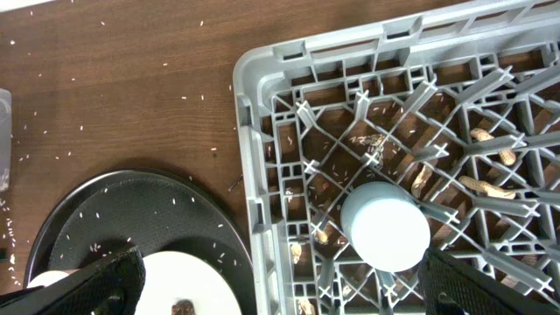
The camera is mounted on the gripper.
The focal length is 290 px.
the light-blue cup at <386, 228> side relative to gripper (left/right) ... Right.
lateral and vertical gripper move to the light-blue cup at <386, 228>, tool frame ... Right 8 cm / down 7 cm.
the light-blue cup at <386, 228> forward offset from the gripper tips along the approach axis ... 10 cm.
